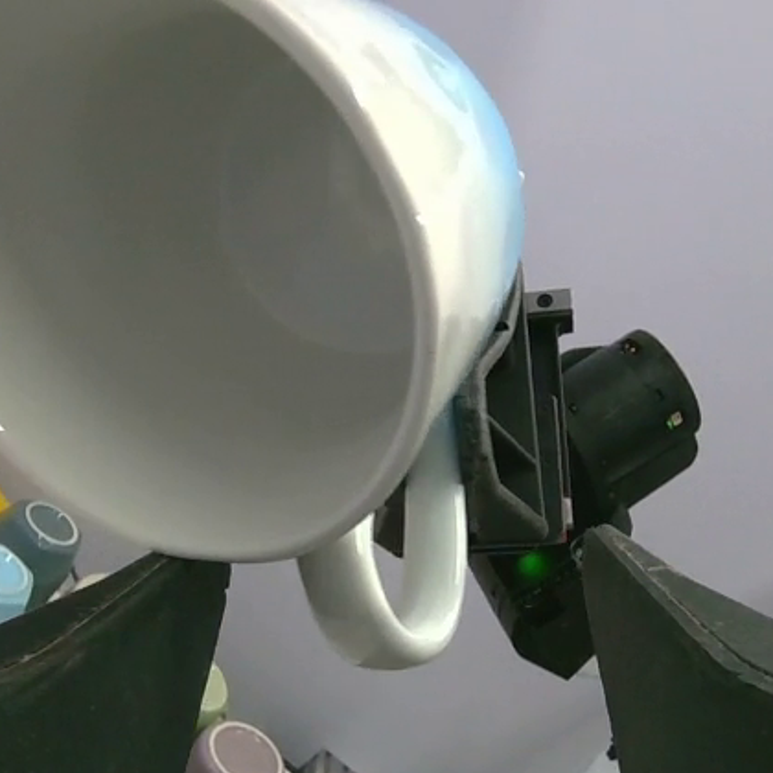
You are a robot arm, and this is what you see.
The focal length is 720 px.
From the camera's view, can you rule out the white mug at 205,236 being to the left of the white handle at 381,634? no
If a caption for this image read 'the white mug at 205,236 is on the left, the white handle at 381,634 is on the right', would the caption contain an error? no
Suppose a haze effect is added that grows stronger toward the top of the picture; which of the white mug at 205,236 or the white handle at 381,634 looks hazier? the white mug
